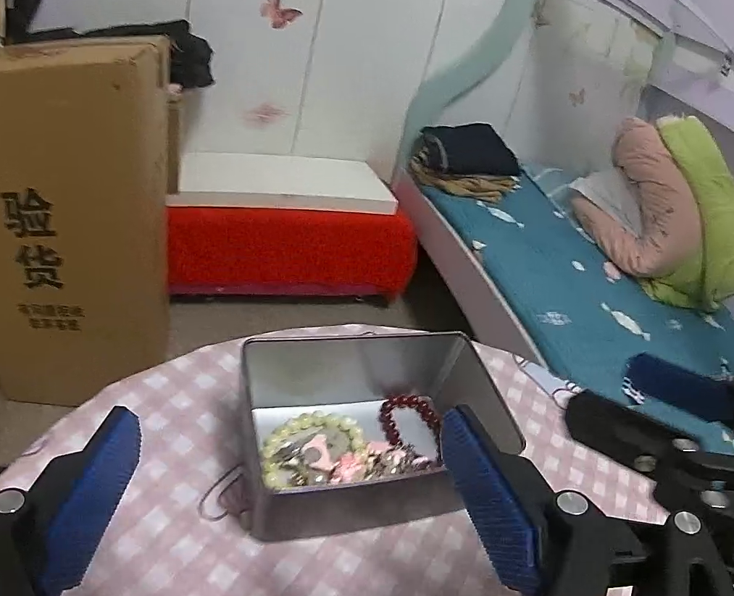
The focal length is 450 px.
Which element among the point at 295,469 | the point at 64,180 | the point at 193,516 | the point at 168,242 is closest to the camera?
the point at 193,516

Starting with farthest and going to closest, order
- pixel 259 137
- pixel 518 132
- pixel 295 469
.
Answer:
pixel 518 132
pixel 259 137
pixel 295 469

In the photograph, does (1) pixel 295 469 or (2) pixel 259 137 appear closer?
(1) pixel 295 469

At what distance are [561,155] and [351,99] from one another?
976 millimetres

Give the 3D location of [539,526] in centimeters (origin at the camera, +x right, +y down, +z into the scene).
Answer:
(3.5, 4.3, 7.4)

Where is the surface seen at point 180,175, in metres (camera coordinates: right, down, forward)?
(-0.538, -0.362, 1.195)

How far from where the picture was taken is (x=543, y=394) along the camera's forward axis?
36.4 cm

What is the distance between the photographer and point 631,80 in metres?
1.601

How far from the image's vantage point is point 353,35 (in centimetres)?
126.8

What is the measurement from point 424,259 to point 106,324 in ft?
3.970

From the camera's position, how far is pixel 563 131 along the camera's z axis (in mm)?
1694

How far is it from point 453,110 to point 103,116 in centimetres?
126.3

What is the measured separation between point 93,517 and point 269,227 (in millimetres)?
1189

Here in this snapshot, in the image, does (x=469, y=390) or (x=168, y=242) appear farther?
(x=168, y=242)

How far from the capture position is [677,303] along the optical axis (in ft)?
4.128

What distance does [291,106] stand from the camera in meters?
1.372

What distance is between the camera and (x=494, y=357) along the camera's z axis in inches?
15.24

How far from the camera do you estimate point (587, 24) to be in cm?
139.9

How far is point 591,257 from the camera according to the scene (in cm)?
133.8

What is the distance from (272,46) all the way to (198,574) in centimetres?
140.5

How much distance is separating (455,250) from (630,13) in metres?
1.404

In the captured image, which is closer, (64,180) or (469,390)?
(469,390)

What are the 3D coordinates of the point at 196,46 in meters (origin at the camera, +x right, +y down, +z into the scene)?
(-0.415, -0.652, 0.963)
